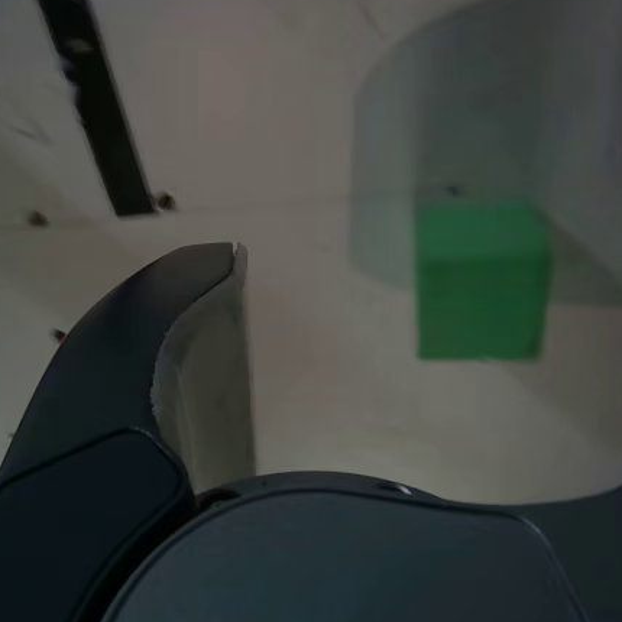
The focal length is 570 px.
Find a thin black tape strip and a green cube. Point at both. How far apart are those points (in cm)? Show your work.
Thin black tape strip: at (97, 99), depth ~ 21.5 cm
Green cube: at (483, 266), depth ~ 21.3 cm
Offset in the image plane ~ 16.0 cm
Depth offset = 21.5 - 21.3 = 0.2 cm
Total distance = sqrt(offset in the image plane**2 + depth offset**2) = sqrt(16.0**2 + 0.2**2) = 16.0 cm
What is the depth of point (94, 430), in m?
0.075
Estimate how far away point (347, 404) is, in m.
0.269
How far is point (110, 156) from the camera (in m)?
0.227
